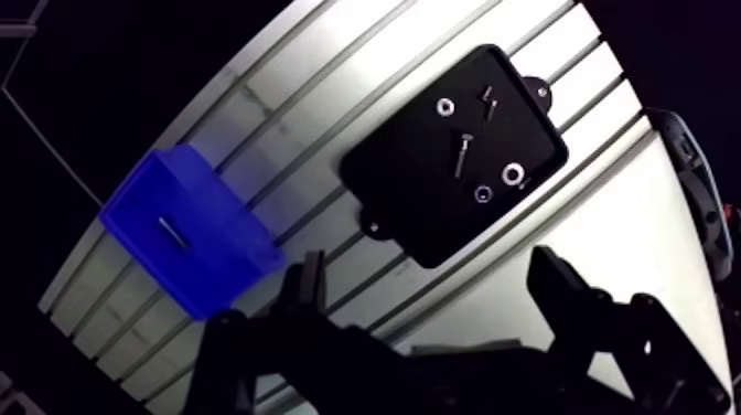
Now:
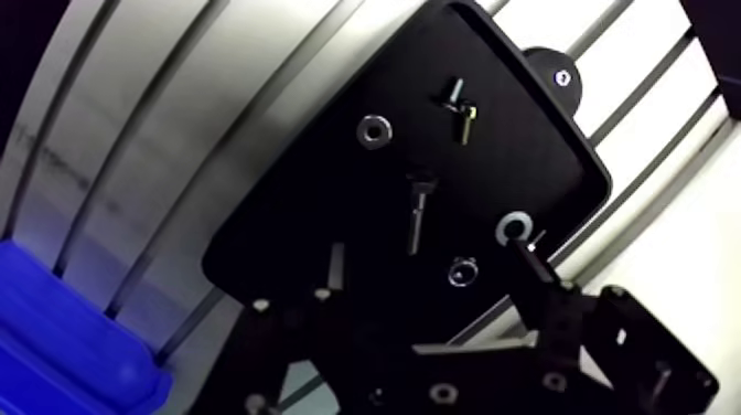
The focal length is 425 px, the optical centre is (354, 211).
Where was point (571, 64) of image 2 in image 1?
[548, 87]
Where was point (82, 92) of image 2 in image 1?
[283, 57]
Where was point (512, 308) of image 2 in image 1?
[510, 233]
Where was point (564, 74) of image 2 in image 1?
[542, 90]
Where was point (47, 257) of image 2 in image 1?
[214, 160]
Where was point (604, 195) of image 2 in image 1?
[564, 160]
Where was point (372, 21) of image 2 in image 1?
[449, 52]
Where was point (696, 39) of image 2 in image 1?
[626, 79]
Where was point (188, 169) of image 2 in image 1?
[340, 113]
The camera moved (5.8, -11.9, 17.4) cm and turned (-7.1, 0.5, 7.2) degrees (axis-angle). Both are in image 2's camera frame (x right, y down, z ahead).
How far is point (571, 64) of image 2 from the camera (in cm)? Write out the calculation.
Match in image 1: (548, 87)
Lens distortion: too large to triangulate
Estimated depth ≈ 18.8 cm
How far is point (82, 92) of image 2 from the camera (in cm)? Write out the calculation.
Match in image 1: (283, 57)
Lens distortion: too large to triangulate
Estimated depth ≈ 19.3 cm
